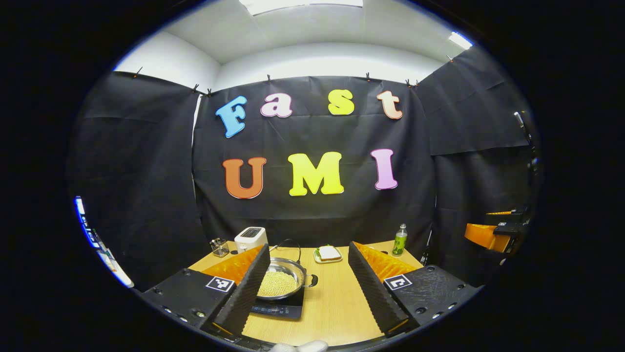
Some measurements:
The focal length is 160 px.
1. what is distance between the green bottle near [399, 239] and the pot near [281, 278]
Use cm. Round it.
About 53cm apart.
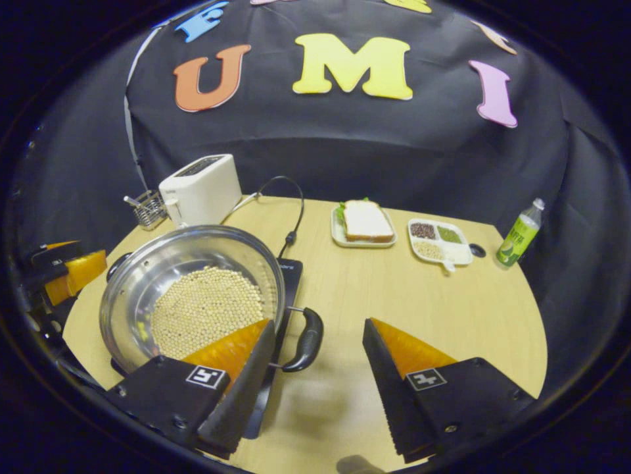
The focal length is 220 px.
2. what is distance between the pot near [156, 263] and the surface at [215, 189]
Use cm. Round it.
About 27cm apart.
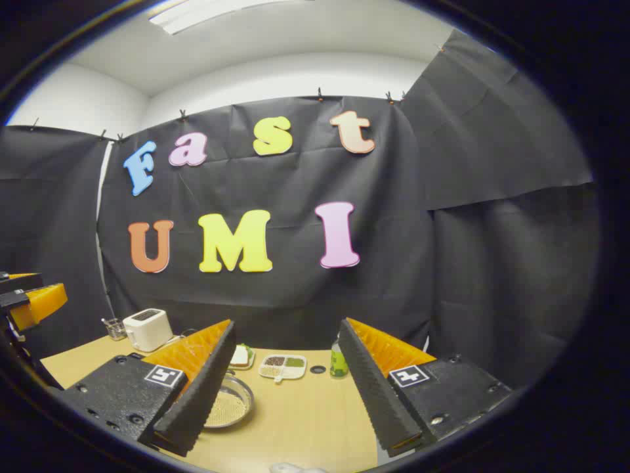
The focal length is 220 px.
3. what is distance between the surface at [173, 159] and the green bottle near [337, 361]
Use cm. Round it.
About 121cm apart.
